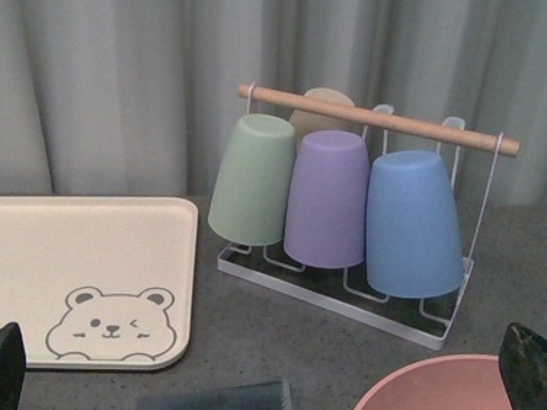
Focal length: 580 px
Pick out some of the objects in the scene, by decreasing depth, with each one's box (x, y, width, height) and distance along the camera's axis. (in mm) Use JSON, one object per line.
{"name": "beige cup", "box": [290, 87, 65, 60], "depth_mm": 551}
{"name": "green cup", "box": [208, 113, 87, 133], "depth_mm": 526}
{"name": "cup drying rack", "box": [217, 84, 302, 266], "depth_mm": 524}
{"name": "purple cup", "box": [284, 131, 86, 138], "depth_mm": 497}
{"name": "blue cup", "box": [367, 151, 96, 147], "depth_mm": 458}

